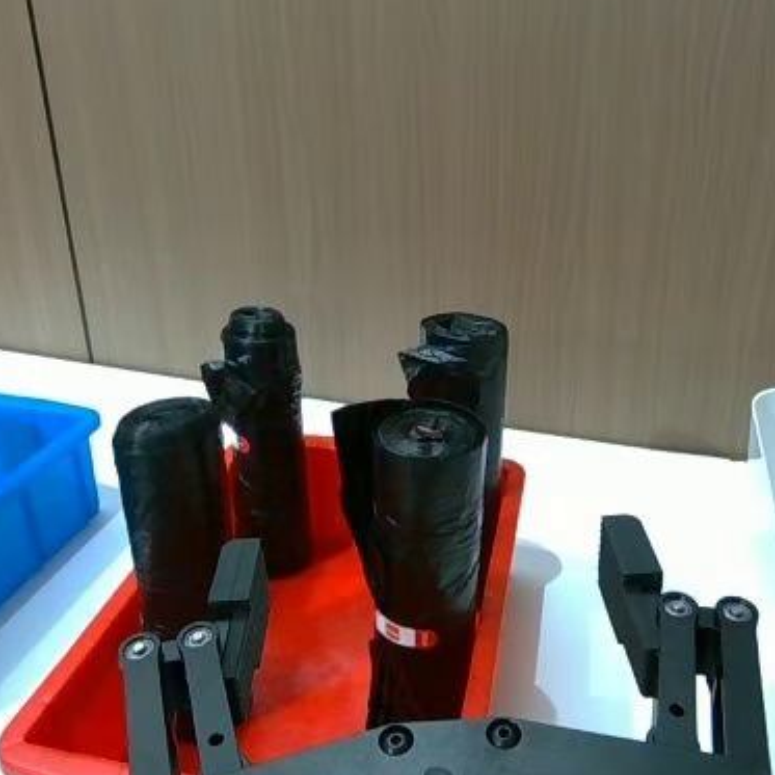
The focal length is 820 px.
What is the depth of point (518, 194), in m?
0.58
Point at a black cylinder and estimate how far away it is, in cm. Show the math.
Pixel: (165, 441)
Opposite edges: (127, 523), (224, 513)
Size in pixels = sqrt((224 - 127)^2 + (523 - 513)^2) = 98 px
Physical size: about 4.0 cm
Depth = focal length * physical size / size in pixels = 820 * 4.0 / 98 = 33.5 cm
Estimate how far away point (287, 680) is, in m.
0.41
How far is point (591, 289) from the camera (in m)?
0.59
